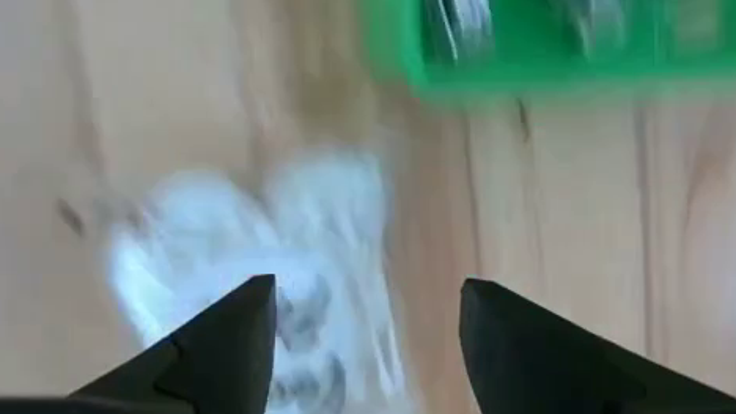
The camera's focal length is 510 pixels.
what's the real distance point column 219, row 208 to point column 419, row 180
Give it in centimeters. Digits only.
7.5
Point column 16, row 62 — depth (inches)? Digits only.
5.3
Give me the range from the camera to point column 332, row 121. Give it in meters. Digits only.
0.170
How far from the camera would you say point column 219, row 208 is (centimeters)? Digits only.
13.8
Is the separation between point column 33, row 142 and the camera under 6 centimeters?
Nope.
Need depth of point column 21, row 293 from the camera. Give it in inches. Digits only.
5.5
